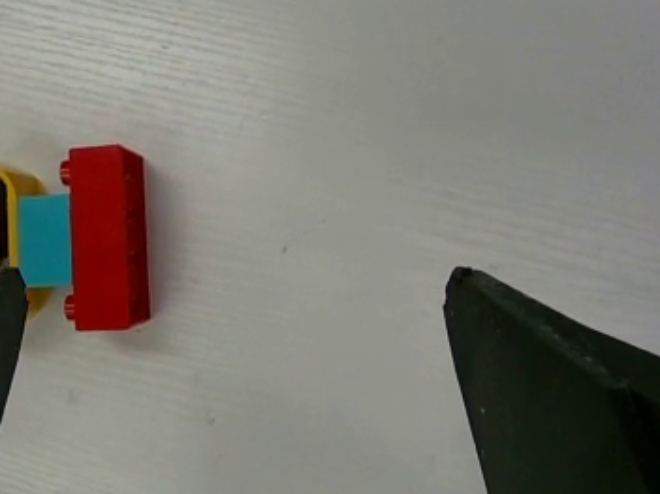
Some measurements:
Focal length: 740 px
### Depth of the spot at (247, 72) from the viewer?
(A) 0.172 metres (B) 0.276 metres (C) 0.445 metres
(B)

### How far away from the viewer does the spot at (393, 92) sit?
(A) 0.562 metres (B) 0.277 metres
(B)

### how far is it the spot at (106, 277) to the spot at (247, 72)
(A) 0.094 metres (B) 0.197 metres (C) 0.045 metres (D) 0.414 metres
(A)

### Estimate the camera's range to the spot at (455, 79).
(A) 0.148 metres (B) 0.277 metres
(B)

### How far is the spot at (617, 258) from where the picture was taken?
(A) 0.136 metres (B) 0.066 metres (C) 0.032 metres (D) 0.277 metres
(D)

